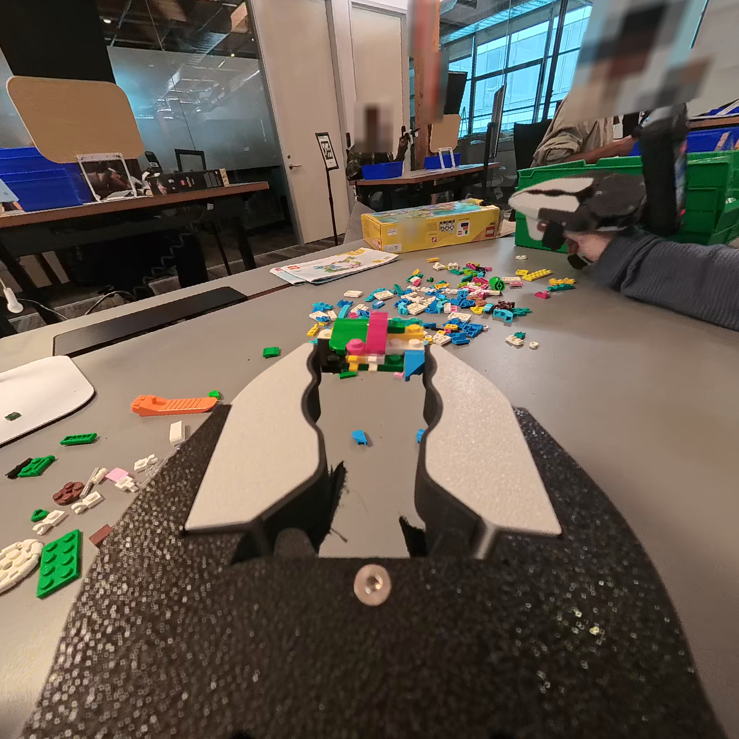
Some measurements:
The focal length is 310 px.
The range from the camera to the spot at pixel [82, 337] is 1.4ft.
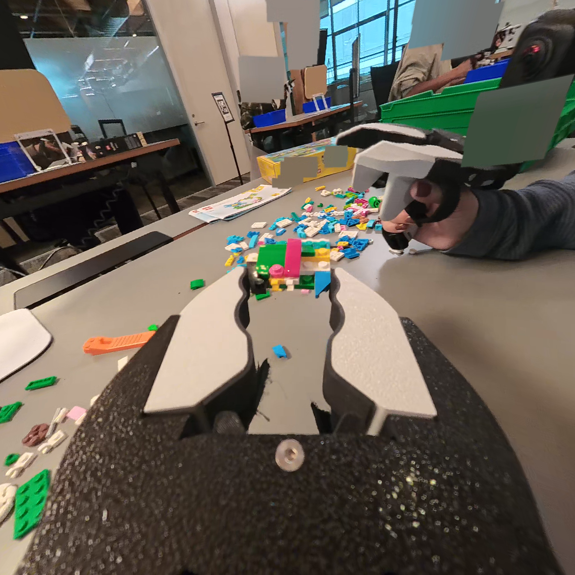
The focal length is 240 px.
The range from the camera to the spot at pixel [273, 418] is 0.5ft.
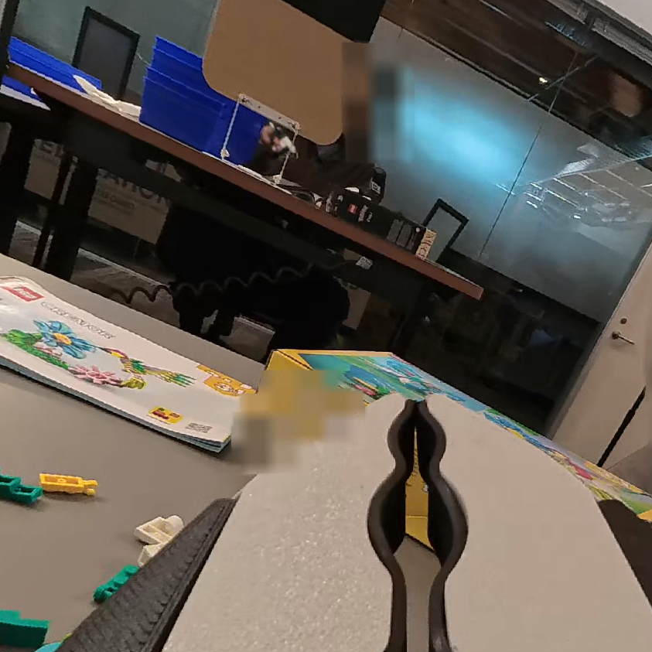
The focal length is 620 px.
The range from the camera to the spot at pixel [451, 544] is 0.3ft.
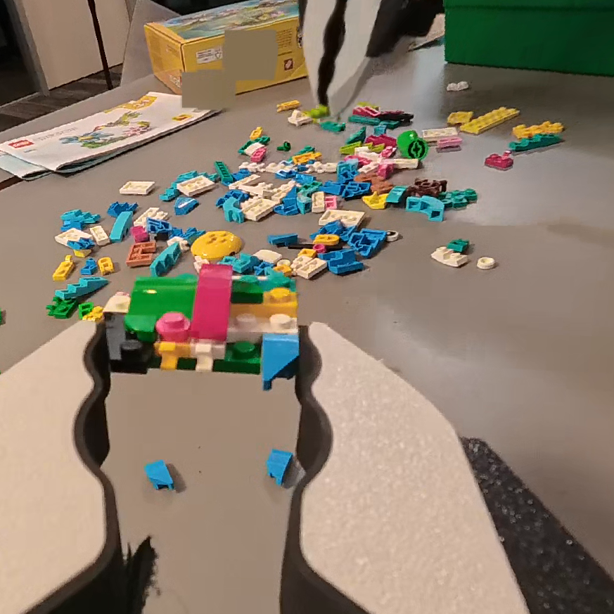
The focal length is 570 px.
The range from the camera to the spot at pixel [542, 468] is 0.7ft.
